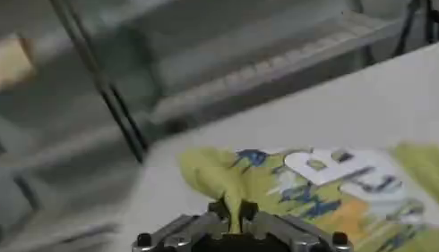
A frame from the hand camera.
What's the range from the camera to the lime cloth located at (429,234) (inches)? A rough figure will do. 9 in.
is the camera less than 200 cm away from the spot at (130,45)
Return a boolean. True
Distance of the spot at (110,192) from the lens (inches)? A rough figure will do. 57 in.
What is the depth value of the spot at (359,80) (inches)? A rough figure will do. 21 in.
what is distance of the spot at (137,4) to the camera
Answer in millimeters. 932 mm.
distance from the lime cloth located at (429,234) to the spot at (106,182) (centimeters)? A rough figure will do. 151 cm.
